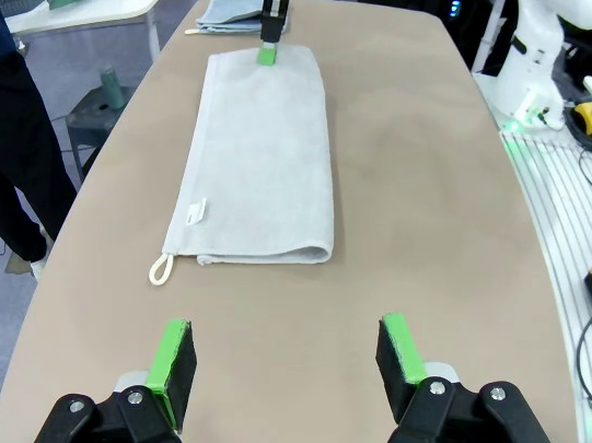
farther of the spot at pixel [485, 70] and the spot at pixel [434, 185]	spot at pixel [485, 70]
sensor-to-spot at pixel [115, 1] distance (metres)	0.90
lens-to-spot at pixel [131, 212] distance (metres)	0.45
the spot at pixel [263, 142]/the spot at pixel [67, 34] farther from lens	spot at pixel [67, 34]
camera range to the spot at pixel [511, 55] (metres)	0.75
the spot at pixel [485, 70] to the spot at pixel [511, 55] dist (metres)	1.73
